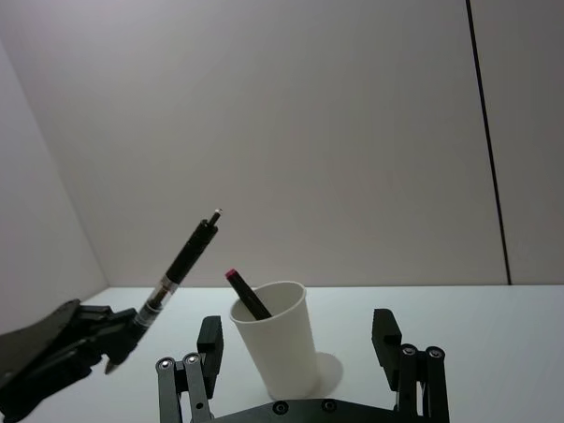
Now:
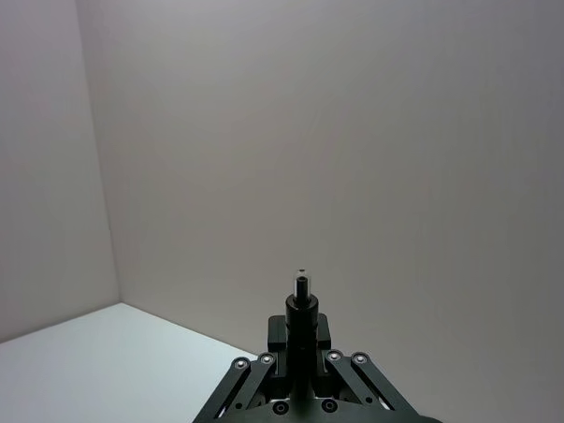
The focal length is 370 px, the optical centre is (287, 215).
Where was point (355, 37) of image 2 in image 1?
[244, 34]
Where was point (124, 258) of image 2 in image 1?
[103, 249]
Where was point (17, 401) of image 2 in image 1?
hidden
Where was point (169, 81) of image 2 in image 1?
[109, 90]
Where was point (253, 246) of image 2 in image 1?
[209, 204]
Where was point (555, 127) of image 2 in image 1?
[375, 73]
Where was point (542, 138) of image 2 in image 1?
[371, 80]
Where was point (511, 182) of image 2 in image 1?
[361, 112]
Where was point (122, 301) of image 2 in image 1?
[110, 286]
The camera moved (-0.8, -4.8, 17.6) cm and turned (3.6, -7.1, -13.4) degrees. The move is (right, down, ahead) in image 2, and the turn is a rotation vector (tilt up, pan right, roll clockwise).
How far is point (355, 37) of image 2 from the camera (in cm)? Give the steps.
Same point in image 1: (244, 34)
Lens distortion: small
With the camera's turn undone = (244, 34) rotated by (-3.6, 7.1, 13.4) degrees = (329, 62)
Shift in x = 329 - 355 = -26 px
Pixels from centre = 329 - 287 = 42 px
Depth = (focal length · move right - pixels from centre · move ahead) / shift = (370 · (-0.8) - 42 · 17.6) / (-26) = (-296 - 739.2) / (-26) = -1035.2 / (-26) = 39.8 cm
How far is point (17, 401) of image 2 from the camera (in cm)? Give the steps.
Same point in image 1: hidden, so can't triangulate
Depth by eye ≈ 52.2 cm
